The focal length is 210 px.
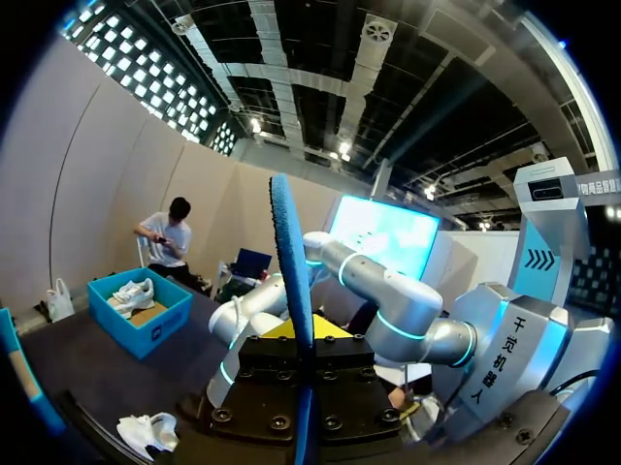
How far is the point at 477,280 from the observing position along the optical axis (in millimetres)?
2191

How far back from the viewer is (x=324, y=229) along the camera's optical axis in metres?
2.40

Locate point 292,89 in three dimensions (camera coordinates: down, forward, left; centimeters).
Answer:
(-345.6, 389.7, 37.9)

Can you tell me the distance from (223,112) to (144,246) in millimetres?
6062

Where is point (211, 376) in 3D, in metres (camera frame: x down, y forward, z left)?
(0.472, 0.518, 0.330)

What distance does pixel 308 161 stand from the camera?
7219 mm

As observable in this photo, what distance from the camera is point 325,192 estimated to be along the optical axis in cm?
242.7

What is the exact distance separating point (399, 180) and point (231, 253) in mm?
5969

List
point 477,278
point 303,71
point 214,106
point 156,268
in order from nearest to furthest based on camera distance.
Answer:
point 156,268 < point 477,278 < point 303,71 < point 214,106

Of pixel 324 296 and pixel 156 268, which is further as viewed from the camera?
pixel 324 296

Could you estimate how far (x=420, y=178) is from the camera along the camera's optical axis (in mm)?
5890

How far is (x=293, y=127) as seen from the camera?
219.61 inches

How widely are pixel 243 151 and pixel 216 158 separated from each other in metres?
5.33

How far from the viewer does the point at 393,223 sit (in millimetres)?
1738

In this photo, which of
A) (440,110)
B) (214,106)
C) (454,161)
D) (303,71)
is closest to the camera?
(440,110)

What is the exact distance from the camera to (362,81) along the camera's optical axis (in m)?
2.91

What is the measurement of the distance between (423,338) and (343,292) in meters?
1.89

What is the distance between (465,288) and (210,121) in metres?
7.65

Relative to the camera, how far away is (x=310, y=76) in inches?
126.24

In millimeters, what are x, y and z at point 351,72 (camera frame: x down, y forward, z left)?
(-3289, 3047, -857)

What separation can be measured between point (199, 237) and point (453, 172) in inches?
255.23

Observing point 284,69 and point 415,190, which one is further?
point 415,190

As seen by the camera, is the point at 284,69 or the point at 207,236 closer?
the point at 207,236
